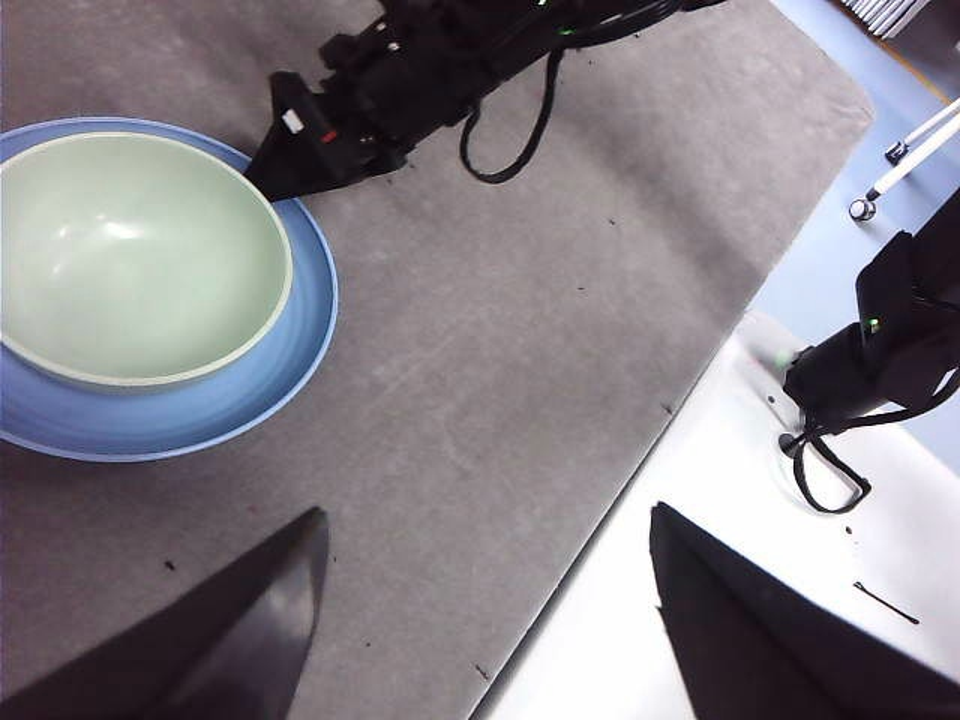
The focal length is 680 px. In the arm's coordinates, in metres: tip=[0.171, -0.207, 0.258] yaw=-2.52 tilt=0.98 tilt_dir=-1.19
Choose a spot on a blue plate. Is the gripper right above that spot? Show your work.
Blue plate: pixel (51, 416)
Where the gripper would land: (316, 699)
Offset right in the picture ≈ -0.130 m
Offset up in the picture ≈ 0.100 m
Picture right, in the arm's axes = (cos(yaw), sin(yaw)) = (cos(-2.52), sin(-2.52)) = (-0.813, -0.582)
Picture up, in the arm's axes = (-sin(yaw), cos(yaw)) = (0.582, -0.813)
Move = offset right × picture right + offset up × picture up = -0.130 × (-0.813, -0.582) + 0.100 × (0.582, -0.813) = (0.164, -0.006) m
Goal = tip + move = (0.171, -0.207) + (0.164, -0.006) = (0.335, -0.213) m
Length of the move = √(0.164² + (-0.006)²) = 0.164 m
Lined up (within 0.02 m)? 0.164 ≥ 0.02, so no
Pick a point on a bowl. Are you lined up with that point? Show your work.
Bowl: pixel (147, 263)
Where the gripper would land: (316, 699)
Offset right in the picture ≈ -0.115 m
Offset up in the picture ≈ 0.191 m
Picture right, in the arm's axes = (cos(yaw), sin(yaw)) = (cos(-2.52), sin(-2.52)) = (-0.813, -0.582)
Picture up, in the arm's axes = (-sin(yaw), cos(yaw)) = (0.582, -0.813)
Move = offset right × picture right + offset up × picture up = -0.115 × (-0.813, -0.582) + 0.191 × (0.582, -0.813) = (0.205, -0.088) m
Goal = tip + move = (0.171, -0.207) + (0.205, -0.088) = (0.376, -0.295) m
Length of the move = √(0.205² + (-0.088)²) = 0.223 m
Lined up (within 0.02 m)? 0.223 ≥ 0.02, so no
